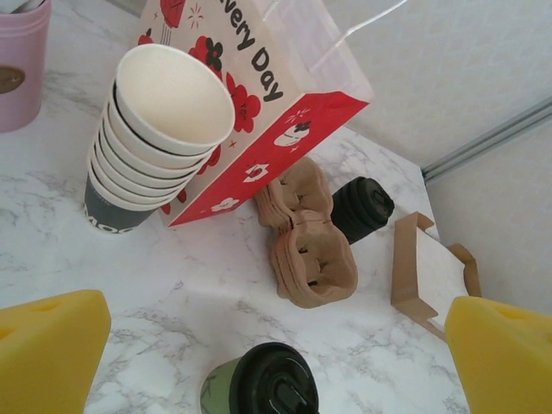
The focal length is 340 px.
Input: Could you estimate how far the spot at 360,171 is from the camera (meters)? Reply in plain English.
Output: The z-distance from the camera to the spot at 360,171 is 0.747 meters.
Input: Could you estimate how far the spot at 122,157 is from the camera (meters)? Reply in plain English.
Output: The z-distance from the camera to the spot at 122,157 is 0.249 meters.
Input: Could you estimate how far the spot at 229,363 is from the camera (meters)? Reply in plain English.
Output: The z-distance from the camera to the spot at 229,363 is 0.338 meters.
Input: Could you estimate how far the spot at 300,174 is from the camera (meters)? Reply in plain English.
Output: The z-distance from the camera to the spot at 300,174 is 0.518 meters.
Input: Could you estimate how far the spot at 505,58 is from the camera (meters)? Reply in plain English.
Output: The z-distance from the camera to the spot at 505,58 is 0.655 meters.
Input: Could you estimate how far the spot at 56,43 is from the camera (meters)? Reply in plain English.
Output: The z-distance from the camera to the spot at 56,43 is 0.443 meters.
